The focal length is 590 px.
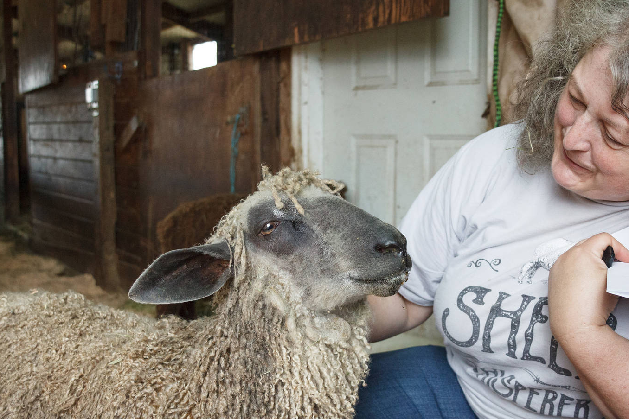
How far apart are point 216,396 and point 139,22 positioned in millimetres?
4789

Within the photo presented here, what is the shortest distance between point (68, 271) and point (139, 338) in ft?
19.6

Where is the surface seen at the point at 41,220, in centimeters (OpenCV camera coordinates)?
(-359, 15, 809)

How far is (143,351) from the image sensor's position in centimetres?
162

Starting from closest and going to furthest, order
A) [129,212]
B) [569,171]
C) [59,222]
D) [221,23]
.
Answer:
1. [569,171]
2. [129,212]
3. [59,222]
4. [221,23]

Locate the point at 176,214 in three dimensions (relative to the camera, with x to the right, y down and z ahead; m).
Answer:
(-0.77, 0.03, 3.39)

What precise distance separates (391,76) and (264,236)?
7.78 feet

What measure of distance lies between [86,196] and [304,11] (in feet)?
13.7

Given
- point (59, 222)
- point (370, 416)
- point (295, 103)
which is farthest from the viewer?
point (59, 222)

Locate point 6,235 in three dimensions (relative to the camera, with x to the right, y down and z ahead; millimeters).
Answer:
(-4704, 403, 9433)

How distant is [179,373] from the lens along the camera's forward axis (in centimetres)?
153

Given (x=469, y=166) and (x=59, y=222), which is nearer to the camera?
(x=469, y=166)

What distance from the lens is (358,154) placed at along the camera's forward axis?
3.83 meters

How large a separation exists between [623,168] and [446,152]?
1970 millimetres

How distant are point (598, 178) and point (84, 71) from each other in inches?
243

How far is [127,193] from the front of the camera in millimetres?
6000

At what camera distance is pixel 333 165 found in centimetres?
403

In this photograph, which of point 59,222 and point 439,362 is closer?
point 439,362

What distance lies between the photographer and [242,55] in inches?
164

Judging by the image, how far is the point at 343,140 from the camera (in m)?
3.92

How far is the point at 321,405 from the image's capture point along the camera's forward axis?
1403 mm

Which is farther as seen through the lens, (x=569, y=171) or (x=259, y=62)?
(x=259, y=62)

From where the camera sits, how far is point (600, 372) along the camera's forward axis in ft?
3.91
